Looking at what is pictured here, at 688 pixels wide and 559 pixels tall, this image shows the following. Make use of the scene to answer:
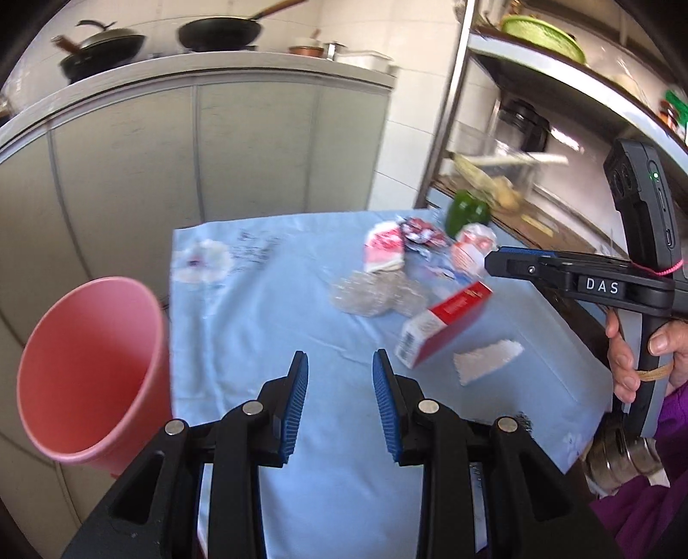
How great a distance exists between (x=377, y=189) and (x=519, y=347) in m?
1.059

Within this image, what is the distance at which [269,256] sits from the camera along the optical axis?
31.1 centimetres

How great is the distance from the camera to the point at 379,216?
0.418 m

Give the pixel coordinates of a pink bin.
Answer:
(86,370)

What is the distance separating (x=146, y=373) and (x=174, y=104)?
598 mm

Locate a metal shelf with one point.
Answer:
(559, 82)

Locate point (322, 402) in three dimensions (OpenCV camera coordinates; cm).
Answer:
(-1.6, 8.7, 19.6)

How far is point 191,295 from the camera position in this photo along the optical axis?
24.3 cm

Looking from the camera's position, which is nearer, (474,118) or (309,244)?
(309,244)

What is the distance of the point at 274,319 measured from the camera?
248 mm

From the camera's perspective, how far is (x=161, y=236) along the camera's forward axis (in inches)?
24.40

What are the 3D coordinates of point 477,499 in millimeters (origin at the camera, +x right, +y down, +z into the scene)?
(104, 161, 137)

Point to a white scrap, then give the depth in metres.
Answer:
[486,359], 0.244 metres

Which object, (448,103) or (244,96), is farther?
(244,96)

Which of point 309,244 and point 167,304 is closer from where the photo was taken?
point 309,244

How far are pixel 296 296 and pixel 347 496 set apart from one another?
0.646 ft

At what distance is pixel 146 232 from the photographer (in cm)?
57.6

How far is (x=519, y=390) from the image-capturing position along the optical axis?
221mm

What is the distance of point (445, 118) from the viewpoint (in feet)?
1.463

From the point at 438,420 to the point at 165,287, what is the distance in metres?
0.885

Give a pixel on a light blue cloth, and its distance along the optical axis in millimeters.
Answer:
[267, 310], 255 millimeters
